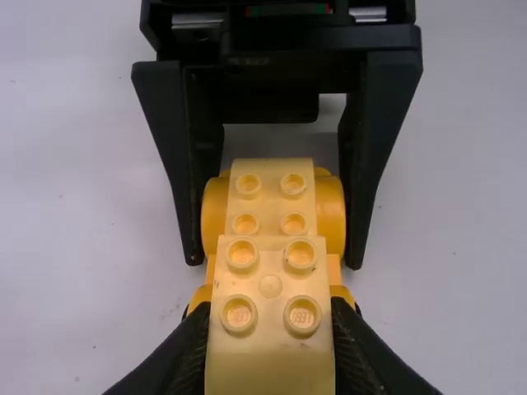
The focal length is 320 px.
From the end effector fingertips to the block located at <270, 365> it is 1.7 centimetres.
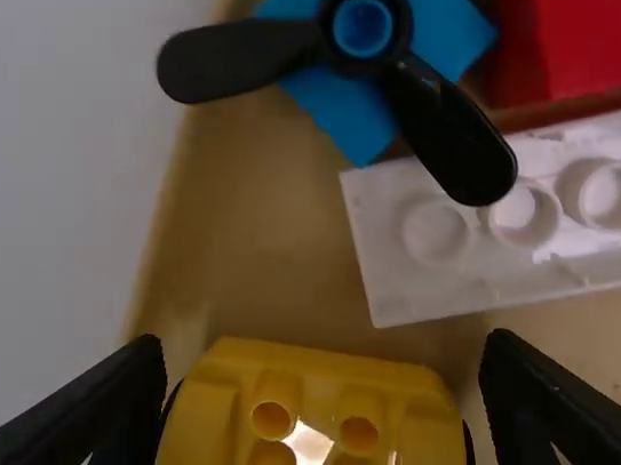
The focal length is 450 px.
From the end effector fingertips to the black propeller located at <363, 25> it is 6.6 centimetres.
